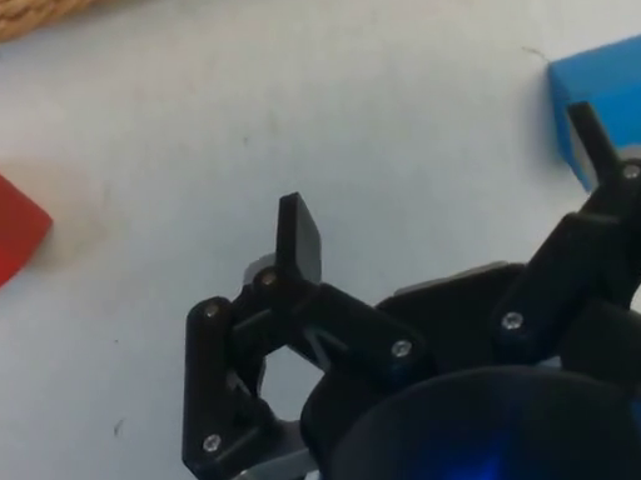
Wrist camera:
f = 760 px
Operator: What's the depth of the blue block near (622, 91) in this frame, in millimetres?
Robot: 330 millimetres
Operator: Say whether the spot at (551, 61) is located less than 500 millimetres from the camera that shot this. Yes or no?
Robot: yes
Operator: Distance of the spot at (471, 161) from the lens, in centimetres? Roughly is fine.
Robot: 40 centimetres
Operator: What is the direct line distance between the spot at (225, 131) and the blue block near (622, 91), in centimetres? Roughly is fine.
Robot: 19 centimetres
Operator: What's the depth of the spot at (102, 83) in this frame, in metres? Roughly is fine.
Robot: 0.38 metres
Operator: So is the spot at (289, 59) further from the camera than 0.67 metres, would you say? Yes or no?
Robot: no
